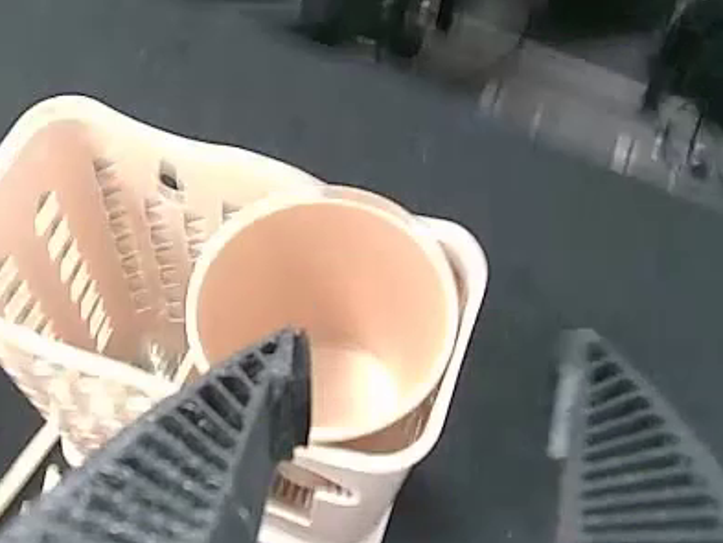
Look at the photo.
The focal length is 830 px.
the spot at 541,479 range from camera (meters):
0.374
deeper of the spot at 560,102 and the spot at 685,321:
spot at 560,102
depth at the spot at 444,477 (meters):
0.371
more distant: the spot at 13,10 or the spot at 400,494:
spot at 13,10
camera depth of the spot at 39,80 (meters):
0.450
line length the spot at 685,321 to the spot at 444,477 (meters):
0.143
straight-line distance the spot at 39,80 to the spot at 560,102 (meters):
0.922
